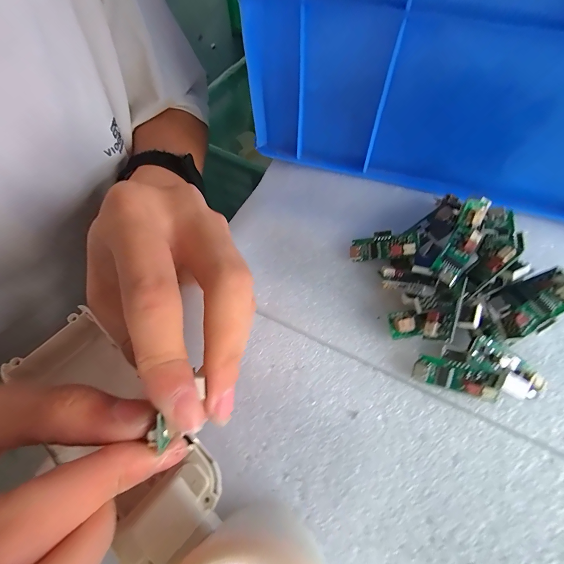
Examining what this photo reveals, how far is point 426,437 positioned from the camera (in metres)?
0.145

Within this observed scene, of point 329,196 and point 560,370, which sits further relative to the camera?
point 329,196

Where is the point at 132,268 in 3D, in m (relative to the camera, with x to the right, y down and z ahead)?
(-0.050, -0.004, 0.103)

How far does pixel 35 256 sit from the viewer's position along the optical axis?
0.205 meters

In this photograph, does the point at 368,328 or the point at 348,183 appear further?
the point at 348,183

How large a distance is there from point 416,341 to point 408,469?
6.1cm

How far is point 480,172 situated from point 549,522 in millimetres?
199

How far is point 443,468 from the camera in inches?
5.46

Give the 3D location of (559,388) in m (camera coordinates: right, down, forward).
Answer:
(0.140, 0.054, 0.155)

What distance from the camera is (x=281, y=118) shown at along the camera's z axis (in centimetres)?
22.3

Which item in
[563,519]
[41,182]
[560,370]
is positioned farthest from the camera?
[41,182]

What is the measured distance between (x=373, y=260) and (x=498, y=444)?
109 millimetres

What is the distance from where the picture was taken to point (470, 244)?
0.166 meters

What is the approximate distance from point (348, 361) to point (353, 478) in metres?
0.052

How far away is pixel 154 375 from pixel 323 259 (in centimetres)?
12.7

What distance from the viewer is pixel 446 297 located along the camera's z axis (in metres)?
0.162

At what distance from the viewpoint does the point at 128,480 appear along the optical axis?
0.298 feet

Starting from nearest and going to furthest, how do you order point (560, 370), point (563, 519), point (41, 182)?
1. point (563, 519)
2. point (560, 370)
3. point (41, 182)

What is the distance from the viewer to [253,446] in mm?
144

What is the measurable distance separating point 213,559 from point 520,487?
5.27 inches

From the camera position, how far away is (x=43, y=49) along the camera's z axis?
16.8 cm

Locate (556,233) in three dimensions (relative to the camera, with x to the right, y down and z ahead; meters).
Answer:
(0.181, -0.032, 0.202)

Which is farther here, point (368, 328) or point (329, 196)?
point (329, 196)
